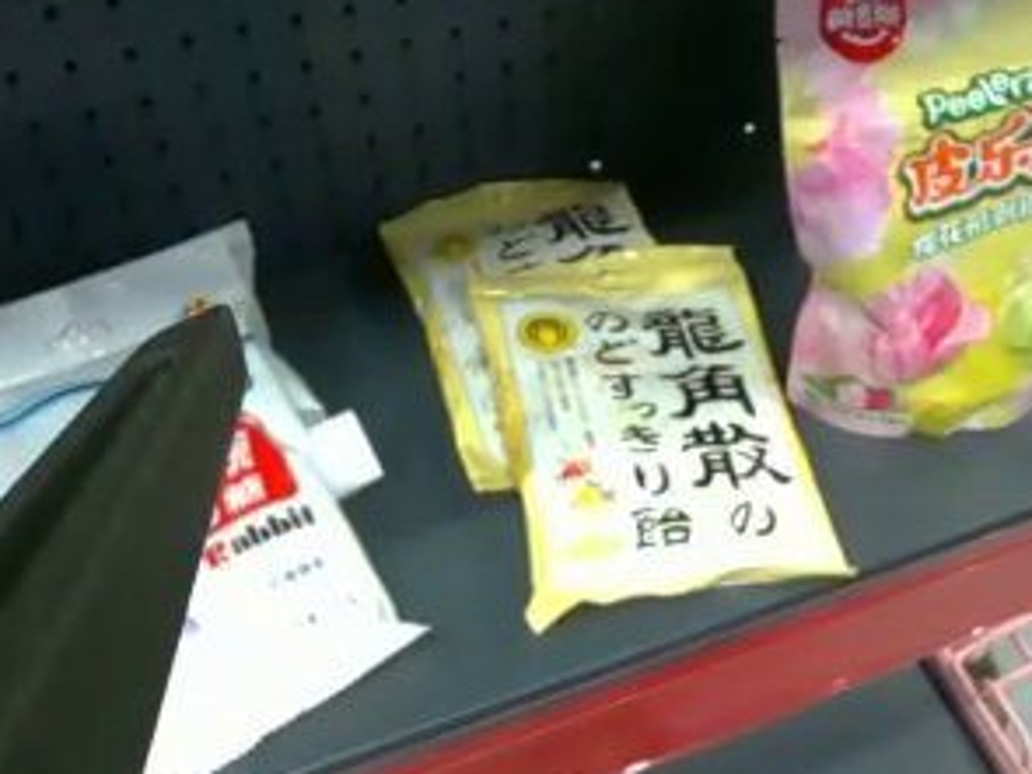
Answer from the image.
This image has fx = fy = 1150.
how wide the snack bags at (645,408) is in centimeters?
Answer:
Roughly 12.2 centimeters
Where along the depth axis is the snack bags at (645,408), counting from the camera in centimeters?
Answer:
Roughly 49.6 centimeters
